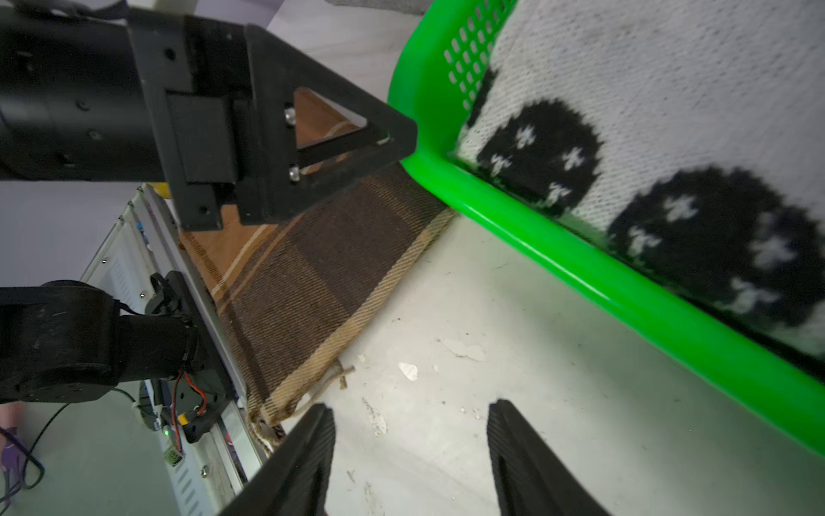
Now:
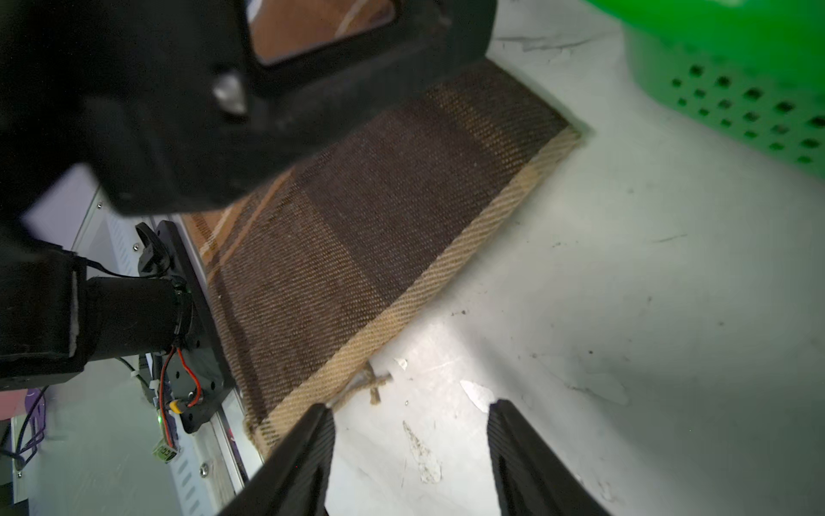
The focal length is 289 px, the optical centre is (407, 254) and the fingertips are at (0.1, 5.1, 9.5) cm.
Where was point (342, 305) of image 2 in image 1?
[321, 318]
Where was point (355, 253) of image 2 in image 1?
[329, 284]
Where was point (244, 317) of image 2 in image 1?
[251, 334]
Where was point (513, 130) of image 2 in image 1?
[417, 210]
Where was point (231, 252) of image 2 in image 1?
[239, 289]
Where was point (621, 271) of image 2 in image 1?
[480, 286]
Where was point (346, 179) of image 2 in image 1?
[323, 237]
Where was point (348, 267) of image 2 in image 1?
[325, 293]
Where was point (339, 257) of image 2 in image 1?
[319, 287]
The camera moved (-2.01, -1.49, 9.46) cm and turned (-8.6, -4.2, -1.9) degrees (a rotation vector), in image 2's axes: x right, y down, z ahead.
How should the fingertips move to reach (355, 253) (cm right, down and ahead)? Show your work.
In image 1: (329, 284)
Lens distortion: small, but non-square pixels can throw off triangulation
Depth ≈ 15.8 cm
Right of the camera = (x - centre x) * depth / focal length = (355 - 407) * 15.8 / 289 = -2.8 cm
Down from the camera = (y - centre y) * depth / focal length = (253 - 254) * 15.8 / 289 = -0.1 cm
Offset = (right, down, depth) - fingertips = (-2.8, -0.1, 15.8) - (0.1, 5.1, 9.5) = (-2.9, -5.2, 6.3) cm
If I closed now, would that point be between the fingertips? no
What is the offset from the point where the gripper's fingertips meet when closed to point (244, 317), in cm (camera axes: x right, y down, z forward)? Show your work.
In image 1: (251, 334)
Lens distortion: small
With the camera's turn undone = (251, 334) rotated by (8.6, 4.2, 1.9) degrees = (279, 282)
Shift in x = 279 - 244 = 35 px
Pixels from centre = 279 - 407 = -128 px
Depth = (focal length * move right - pixels from centre * move ahead) / shift = (289 * (-2.01) - (-128) * 9.46) / 35 = (-580.89 - (-1210.88)) / 35 = 629.99 / 35 = 18.0 cm
Right of the camera ≈ -10.2 cm
Down from the camera ≈ 3.7 cm
Offset = (right, down, depth) - fingertips = (-10.2, 3.7, 18.0) - (0.1, 5.1, 9.5) = (-10.3, -1.4, 8.5) cm
If I closed now, would that point be between the fingertips? no
